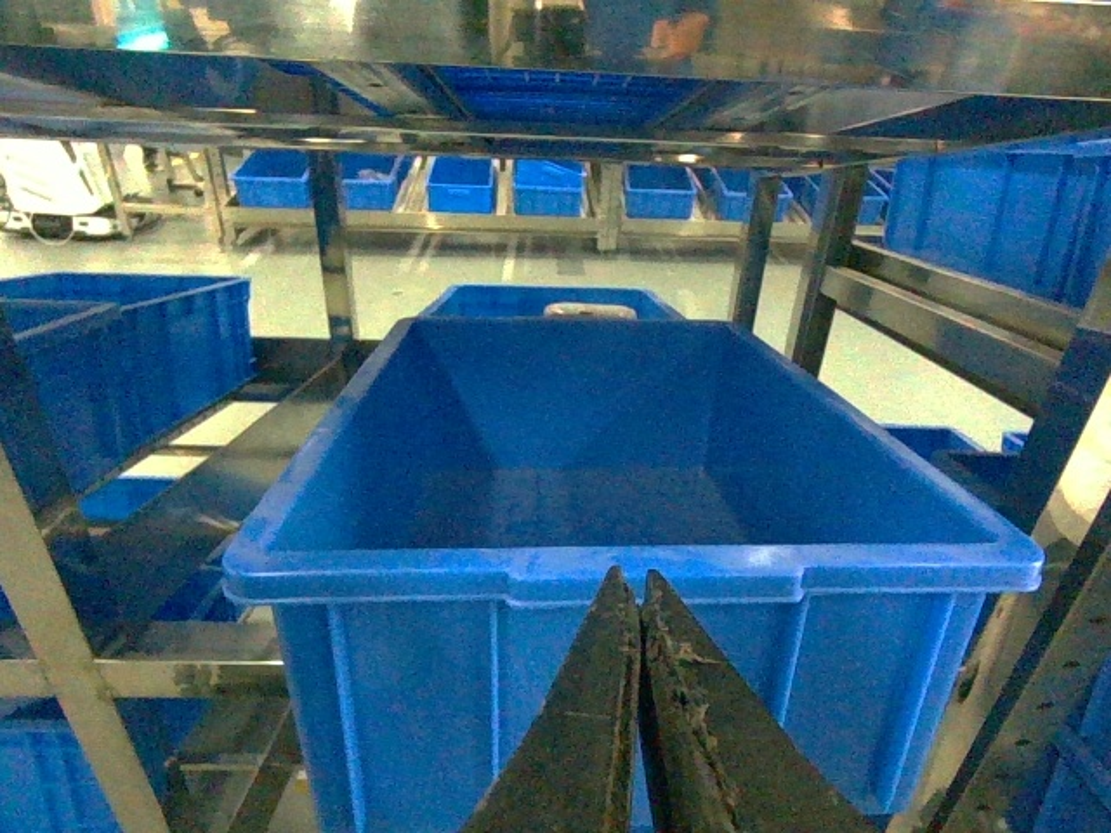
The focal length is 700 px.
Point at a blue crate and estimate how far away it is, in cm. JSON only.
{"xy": [499, 460], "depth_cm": 76.8}
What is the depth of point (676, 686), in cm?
7.5
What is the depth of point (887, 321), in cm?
88.1
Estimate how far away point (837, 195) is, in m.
1.014
